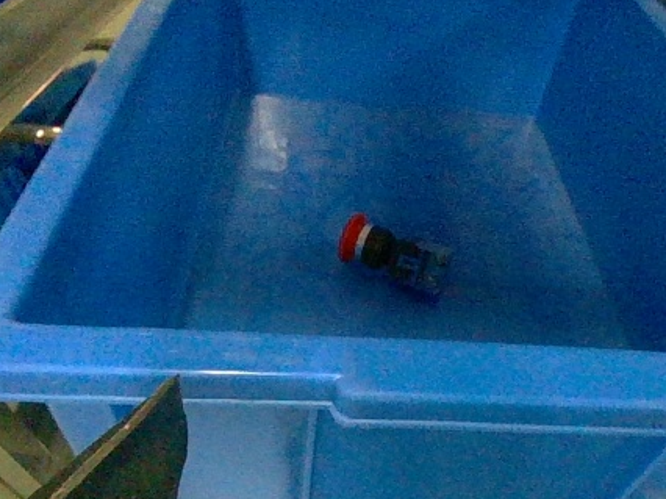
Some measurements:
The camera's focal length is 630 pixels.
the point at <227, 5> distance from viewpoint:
55.9cm
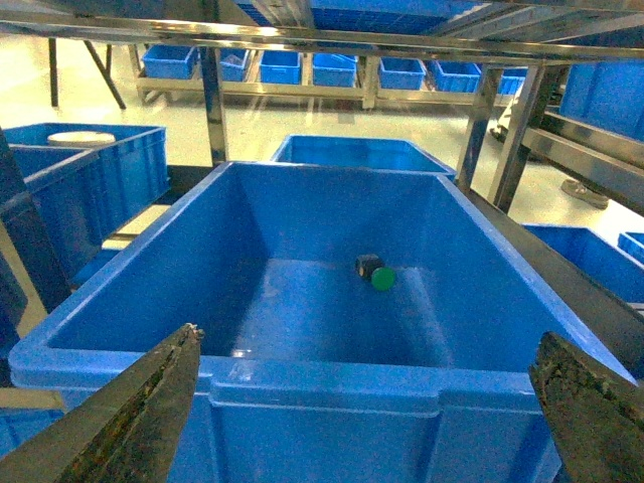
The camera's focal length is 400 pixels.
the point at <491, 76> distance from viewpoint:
91.0cm
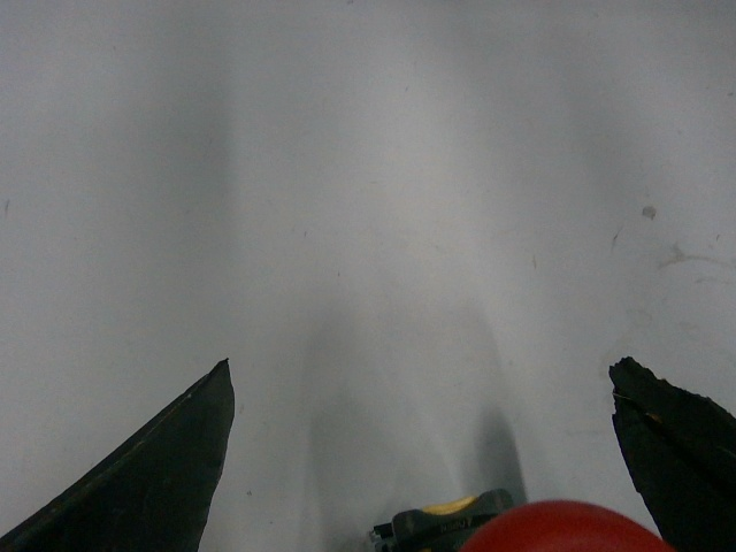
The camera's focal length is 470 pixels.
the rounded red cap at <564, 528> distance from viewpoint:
7.1cm
